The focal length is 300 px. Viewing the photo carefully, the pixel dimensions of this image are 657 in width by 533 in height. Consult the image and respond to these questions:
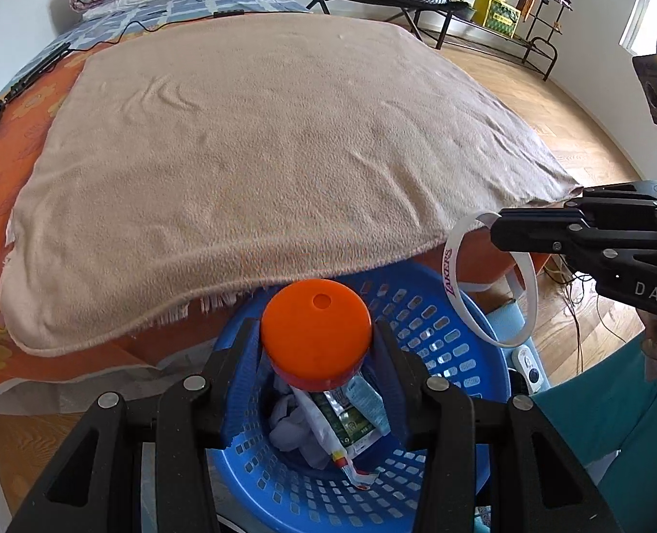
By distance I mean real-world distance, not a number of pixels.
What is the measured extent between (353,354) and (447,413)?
49mm

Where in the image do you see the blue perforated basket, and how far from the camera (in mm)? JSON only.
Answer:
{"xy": [443, 333], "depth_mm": 284}

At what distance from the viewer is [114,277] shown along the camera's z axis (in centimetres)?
15.3

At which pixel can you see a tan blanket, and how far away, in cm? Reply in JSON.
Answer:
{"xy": [264, 164], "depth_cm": 21.6}

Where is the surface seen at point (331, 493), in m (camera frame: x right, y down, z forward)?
(0.007, 0.249, 0.257)

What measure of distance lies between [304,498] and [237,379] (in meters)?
0.235

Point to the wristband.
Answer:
(452, 279)

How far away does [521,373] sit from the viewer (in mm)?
450

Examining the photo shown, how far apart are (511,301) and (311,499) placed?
53.8cm

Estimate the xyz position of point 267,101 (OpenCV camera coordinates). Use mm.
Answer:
(-59, -163, 257)

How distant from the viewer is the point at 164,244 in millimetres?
169

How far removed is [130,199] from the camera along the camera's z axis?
0.181 metres

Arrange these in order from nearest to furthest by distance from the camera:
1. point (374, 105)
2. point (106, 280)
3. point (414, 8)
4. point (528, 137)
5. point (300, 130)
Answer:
point (106, 280)
point (300, 130)
point (374, 105)
point (528, 137)
point (414, 8)

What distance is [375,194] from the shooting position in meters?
0.220

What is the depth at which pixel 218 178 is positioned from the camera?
7.99 inches

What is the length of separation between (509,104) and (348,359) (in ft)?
5.393

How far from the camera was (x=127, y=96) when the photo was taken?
0.792 feet

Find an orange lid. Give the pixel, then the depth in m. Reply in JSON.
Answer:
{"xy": [315, 327], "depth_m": 0.114}

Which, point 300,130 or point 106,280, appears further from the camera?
point 300,130

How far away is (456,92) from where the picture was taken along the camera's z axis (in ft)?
1.189
